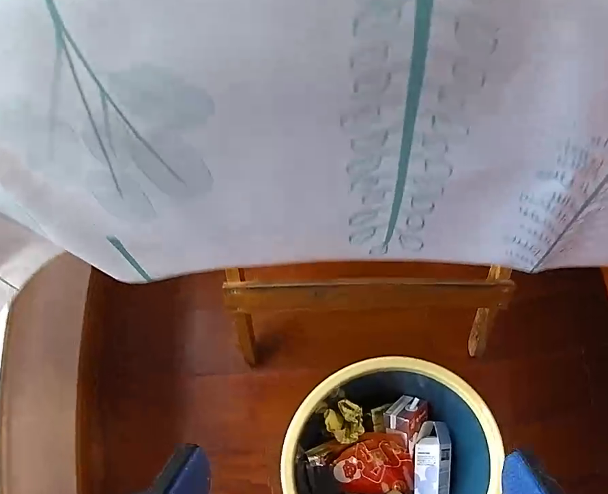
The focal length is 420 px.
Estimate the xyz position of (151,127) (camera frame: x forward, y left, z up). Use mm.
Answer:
(122, 48, 39)

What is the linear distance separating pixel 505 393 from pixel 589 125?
0.64 metres

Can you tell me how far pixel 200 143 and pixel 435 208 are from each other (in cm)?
9.5

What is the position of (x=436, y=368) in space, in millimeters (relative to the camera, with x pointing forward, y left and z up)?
(424, -143, -130)

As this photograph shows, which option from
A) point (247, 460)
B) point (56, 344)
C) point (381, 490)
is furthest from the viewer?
point (247, 460)

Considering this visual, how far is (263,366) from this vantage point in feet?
2.24

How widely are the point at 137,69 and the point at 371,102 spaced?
0.220 ft

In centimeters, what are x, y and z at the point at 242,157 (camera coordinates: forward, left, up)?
(13.9, 2.1, 3.0)

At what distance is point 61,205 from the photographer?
0.15m

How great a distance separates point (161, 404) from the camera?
0.66m

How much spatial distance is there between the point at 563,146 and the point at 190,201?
140mm

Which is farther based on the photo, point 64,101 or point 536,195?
point 536,195

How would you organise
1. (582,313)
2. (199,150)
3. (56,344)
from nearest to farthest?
(199,150)
(56,344)
(582,313)

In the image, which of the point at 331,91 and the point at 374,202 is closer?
the point at 331,91

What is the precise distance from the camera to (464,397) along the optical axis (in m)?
0.41

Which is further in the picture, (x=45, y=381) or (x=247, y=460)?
(x=247, y=460)

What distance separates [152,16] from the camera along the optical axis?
91mm

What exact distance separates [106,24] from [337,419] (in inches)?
19.44

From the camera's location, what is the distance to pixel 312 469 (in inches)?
19.03

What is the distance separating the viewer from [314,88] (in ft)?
0.37

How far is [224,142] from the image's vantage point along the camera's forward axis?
0.433 ft

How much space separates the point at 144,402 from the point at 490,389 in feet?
1.99

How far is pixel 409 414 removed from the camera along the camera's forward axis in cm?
47.9
